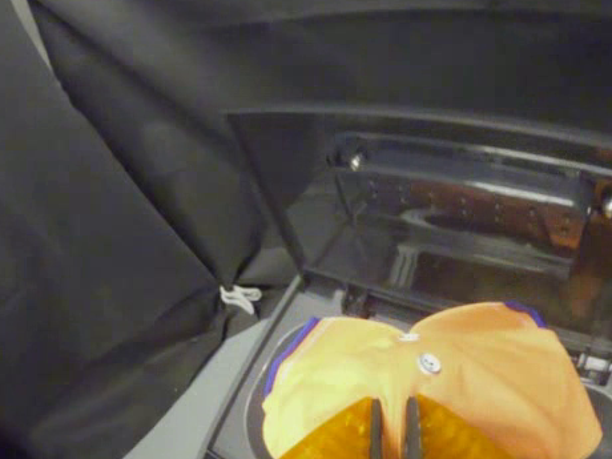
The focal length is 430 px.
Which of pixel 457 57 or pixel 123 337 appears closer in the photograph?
pixel 457 57

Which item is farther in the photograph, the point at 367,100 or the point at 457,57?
the point at 367,100

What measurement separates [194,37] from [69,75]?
37.4cm

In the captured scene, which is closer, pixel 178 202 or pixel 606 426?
pixel 606 426

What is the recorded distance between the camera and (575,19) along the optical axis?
0.348 m

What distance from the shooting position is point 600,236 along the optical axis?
7.52 inches

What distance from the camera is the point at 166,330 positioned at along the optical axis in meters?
1.240

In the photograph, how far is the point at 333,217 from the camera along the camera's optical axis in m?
0.306

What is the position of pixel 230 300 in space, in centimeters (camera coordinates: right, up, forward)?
(-23.1, -23.8, 126.1)

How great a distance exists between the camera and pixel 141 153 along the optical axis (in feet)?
3.068

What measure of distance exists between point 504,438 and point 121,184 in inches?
38.50

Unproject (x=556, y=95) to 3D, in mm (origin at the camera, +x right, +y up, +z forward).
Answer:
(307, 200, 449)

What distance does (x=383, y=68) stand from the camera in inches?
21.45

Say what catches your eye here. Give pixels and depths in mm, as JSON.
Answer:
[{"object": "orange garment", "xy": [457, 385], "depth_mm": 134}, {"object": "raised lid", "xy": [495, 240], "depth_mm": 235}, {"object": "washing machine", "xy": [229, 457], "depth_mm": 335}]

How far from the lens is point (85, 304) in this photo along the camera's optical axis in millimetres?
1029

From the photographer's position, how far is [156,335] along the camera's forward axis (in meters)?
1.229

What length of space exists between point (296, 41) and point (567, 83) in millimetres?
379

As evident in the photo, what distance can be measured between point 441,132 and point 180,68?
0.662 meters
